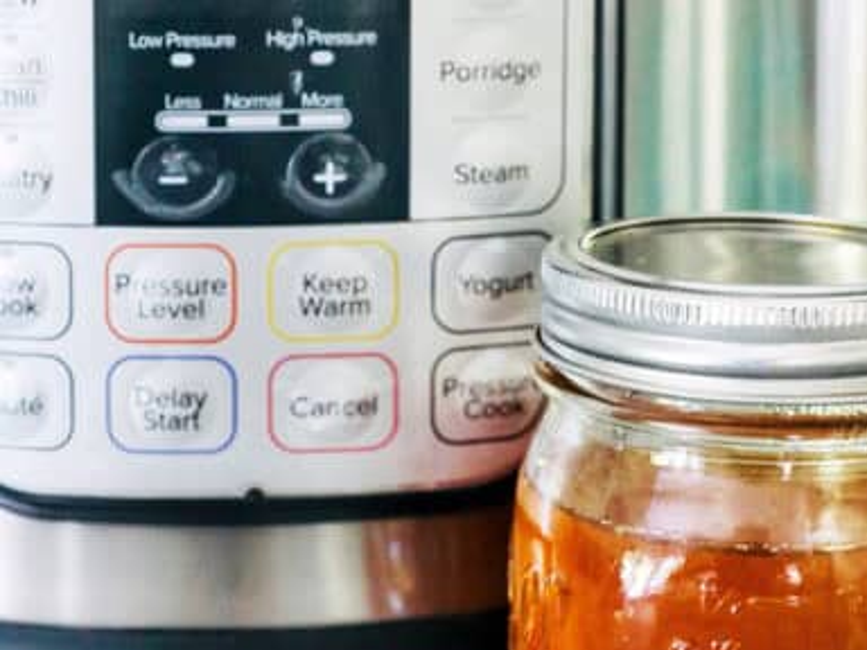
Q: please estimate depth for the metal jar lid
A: 540 mm
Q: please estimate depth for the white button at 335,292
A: 623 mm
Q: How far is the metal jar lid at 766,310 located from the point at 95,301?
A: 143 mm
